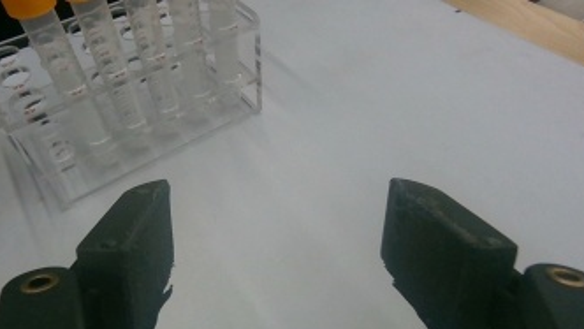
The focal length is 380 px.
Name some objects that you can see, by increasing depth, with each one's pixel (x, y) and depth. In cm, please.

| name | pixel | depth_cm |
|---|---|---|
| clear test tube | [99, 30] | 19.1 |
| clear test tube | [146, 18] | 20.5 |
| clear test tube | [185, 16] | 21.3 |
| clear test tube | [90, 134] | 22.2 |
| clear test tube | [220, 48] | 23.3 |

